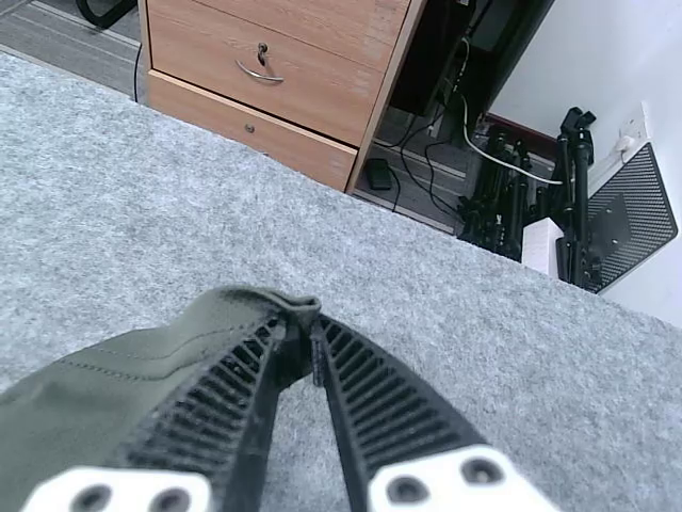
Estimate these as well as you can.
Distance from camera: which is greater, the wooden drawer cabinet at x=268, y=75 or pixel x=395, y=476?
the wooden drawer cabinet at x=268, y=75

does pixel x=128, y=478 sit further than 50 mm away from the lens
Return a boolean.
true

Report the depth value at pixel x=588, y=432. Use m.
0.206 m

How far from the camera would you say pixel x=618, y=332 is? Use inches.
9.3 in

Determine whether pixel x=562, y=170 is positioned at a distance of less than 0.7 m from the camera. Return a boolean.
false

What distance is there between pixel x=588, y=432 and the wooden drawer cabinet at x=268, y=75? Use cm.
82.1 cm

